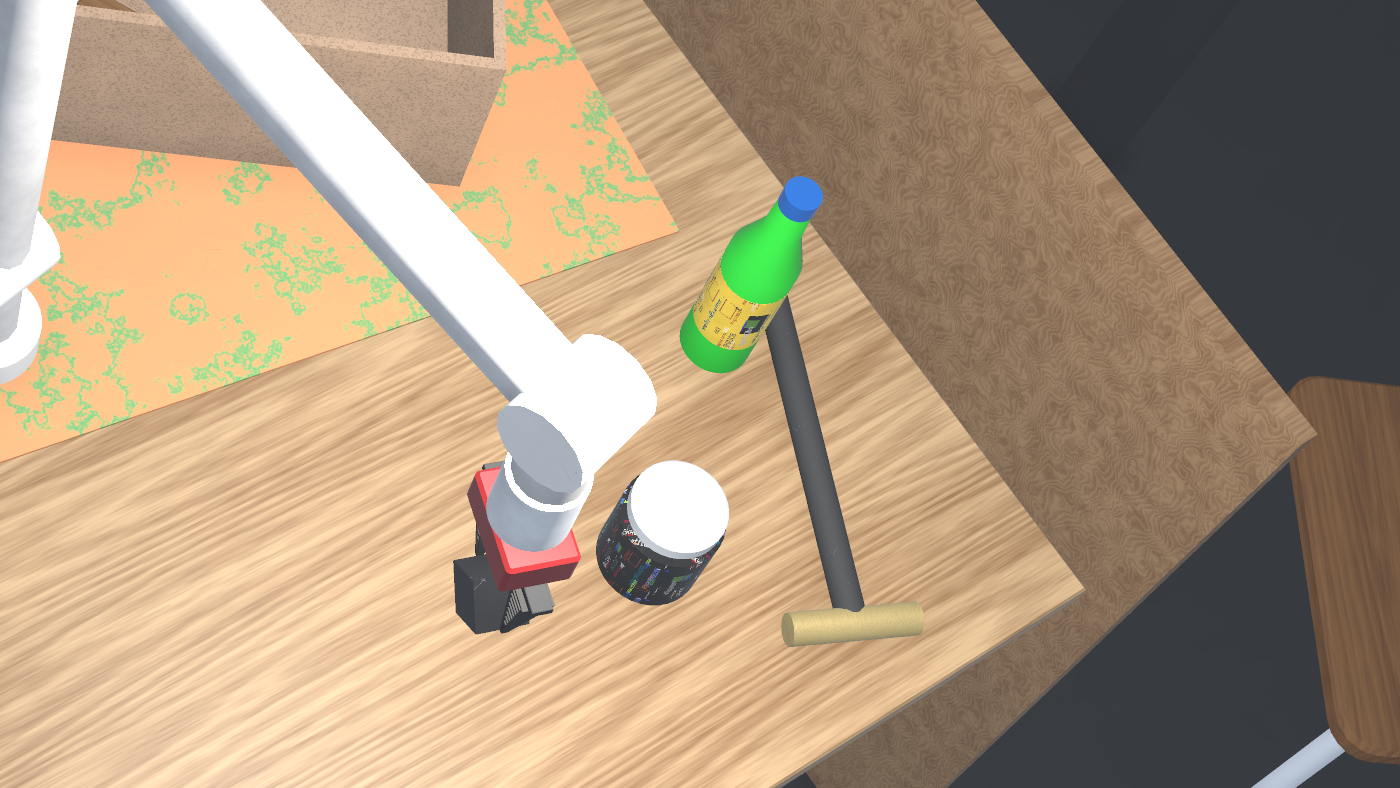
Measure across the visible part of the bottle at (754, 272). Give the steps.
Real span ≈ 5.8 cm
Edge pixels: (723, 254), (787, 292)
Span in pixels = √((787 - 723)² + (292 - 254)²) = 74 px
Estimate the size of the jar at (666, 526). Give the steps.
Real span ≈ 11.7 cm
Edge pixels: (621, 594), (704, 470)
Span in pixels = √((704 - 621)² + (594 - 470)²) = 149 px
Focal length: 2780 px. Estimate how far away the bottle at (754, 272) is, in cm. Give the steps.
Distance from the camera = focal length × real span / span in pixels = 2780 × 5.8 / 74 = 217.9 cm
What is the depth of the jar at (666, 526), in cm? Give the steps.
Distance from the camera = focal length × real span / span in pixels = 2780 × 11.7 / 149 = 218.3 cm
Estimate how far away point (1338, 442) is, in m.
2.989
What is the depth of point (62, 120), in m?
2.154
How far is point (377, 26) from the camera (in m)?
2.313
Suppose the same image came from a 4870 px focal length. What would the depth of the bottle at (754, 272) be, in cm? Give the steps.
Distance from the camera = focal length × real span / span in pixels = 4870 × 5.8 / 74 = 381.7 cm
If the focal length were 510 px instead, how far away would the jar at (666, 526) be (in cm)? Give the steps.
Distance from the camera = focal length × real span / span in pixels = 510 × 11.7 / 149 = 40.0 cm
